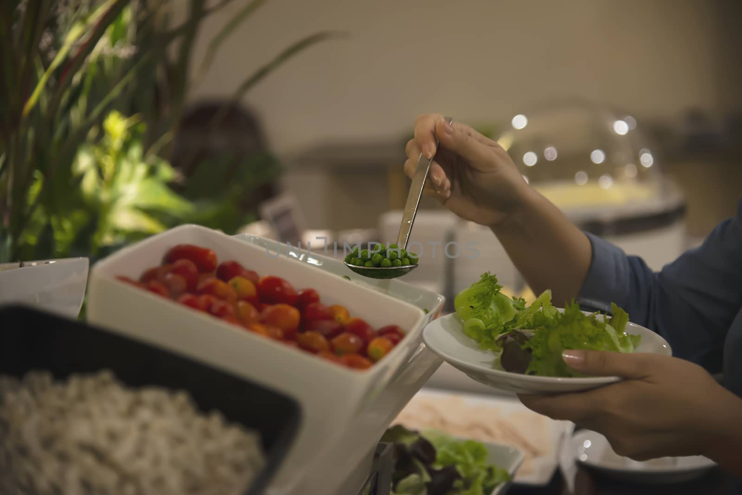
[request] Depth difference? the blue shirt cuff located at 604,277 vs. the white plate located at 518,383.
[reply] 12.8 in
[request] What is the distance between the camera and the metal ladle located at 406,221?
[reply] 32.2 in
[request] Out of the white bowl of salad located at 530,339 and pixel 30,394, which is closer in?
[reply] pixel 30,394
[request] What's the depth to pixel 590,364?
[reply] 25.9 in
[request] At what distance from the camera does pixel 328,318 appear?
[reply] 25.5 in
